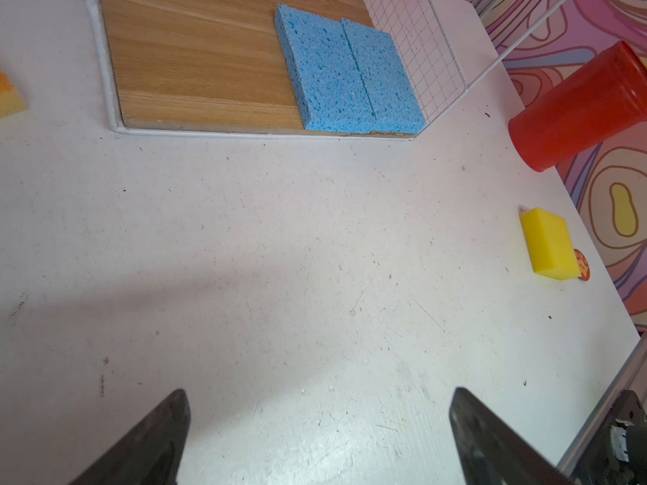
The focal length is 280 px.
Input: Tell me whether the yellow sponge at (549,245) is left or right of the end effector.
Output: right
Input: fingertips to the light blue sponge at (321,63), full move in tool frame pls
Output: right by 5 millimeters, then up by 113 millimeters, then forward by 247 millimeters
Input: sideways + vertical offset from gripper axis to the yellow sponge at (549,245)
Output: right by 310 millimeters, then down by 79 millimeters
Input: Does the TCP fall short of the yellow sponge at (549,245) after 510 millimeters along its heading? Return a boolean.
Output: false
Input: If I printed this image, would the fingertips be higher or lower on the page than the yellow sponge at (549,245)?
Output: lower
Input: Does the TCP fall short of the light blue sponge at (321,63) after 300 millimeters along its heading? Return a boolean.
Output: false
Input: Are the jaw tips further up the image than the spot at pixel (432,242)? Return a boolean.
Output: false
